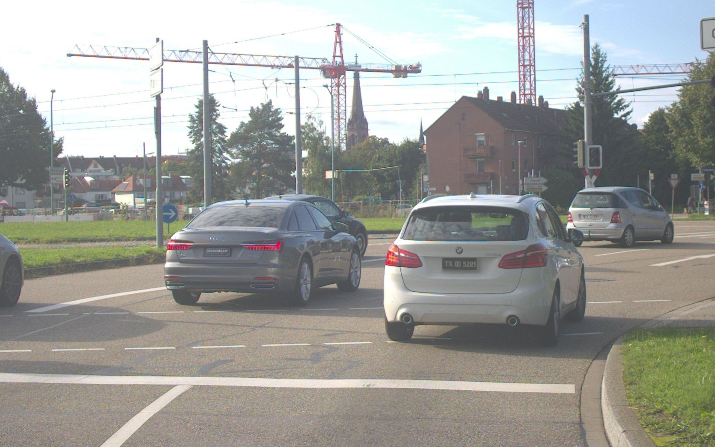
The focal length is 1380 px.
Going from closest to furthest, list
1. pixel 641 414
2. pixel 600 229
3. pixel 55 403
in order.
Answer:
pixel 641 414
pixel 55 403
pixel 600 229

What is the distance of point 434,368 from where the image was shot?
40.6ft

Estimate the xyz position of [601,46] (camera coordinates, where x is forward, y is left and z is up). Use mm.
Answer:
(57823, -10262, 7399)

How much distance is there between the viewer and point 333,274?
19810 millimetres

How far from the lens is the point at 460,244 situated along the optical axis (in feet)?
44.3

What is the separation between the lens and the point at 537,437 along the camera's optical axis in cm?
904

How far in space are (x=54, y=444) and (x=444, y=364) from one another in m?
5.00

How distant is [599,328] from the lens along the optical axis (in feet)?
52.7

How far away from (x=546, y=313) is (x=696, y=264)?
15.5 meters

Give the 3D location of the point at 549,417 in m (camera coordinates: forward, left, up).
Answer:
(9.78, -1.36, -1.37)

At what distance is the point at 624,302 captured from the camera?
19.5m

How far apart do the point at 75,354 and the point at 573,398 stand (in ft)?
16.8

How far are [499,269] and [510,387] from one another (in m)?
2.47

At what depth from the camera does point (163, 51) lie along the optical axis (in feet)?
107

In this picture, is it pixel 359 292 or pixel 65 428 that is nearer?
pixel 65 428

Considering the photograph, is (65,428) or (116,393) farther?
(116,393)

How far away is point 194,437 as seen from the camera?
8790 mm

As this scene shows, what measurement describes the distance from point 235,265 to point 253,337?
2.84 m

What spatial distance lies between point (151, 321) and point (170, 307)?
1.96m

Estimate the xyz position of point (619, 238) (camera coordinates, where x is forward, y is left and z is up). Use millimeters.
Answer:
(34431, -6542, -365)

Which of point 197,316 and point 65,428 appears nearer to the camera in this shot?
point 65,428

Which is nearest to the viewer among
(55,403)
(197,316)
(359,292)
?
(55,403)

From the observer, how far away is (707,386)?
9554 mm
